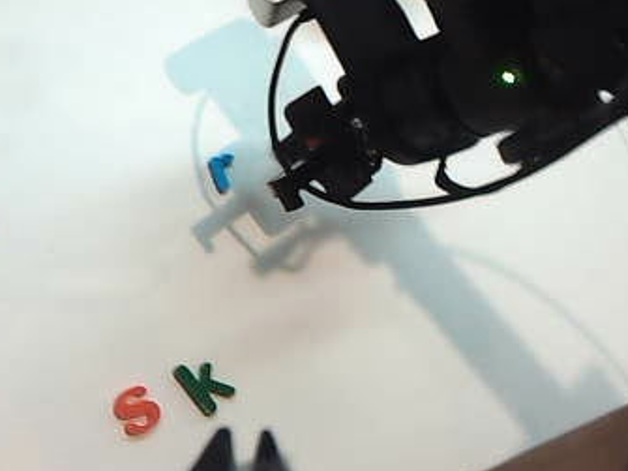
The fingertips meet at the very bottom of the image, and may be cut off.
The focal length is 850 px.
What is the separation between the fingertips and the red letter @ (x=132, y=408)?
Something like 0.372 meters.
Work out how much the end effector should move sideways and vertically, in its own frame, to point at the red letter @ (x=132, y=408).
Go 0.092 meters to the left and 0.262 meters down.
